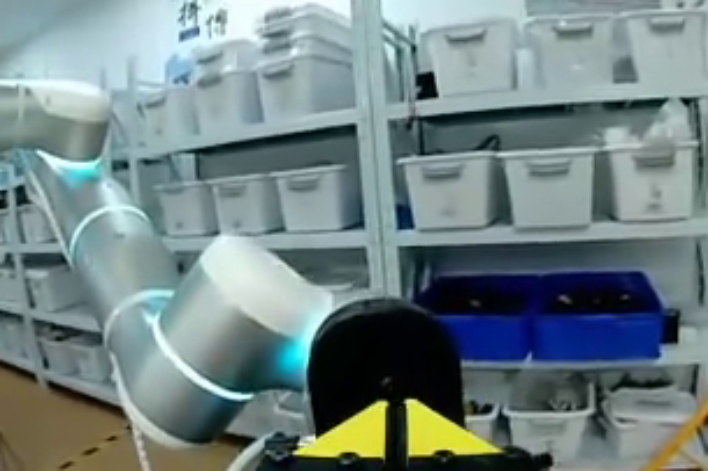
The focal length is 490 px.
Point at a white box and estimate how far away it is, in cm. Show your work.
Location: (553, 184)
Edges: (509, 186), (593, 186)
Size in pixels = 593 - 509 = 84 px
Physical size ≈ 24.8 cm
Distance = focal length * physical size / size in pixels = 490 * 24.8 / 84 = 144.7 cm
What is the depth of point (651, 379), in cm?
176.1
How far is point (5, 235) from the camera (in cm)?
255.8
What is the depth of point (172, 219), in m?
1.995
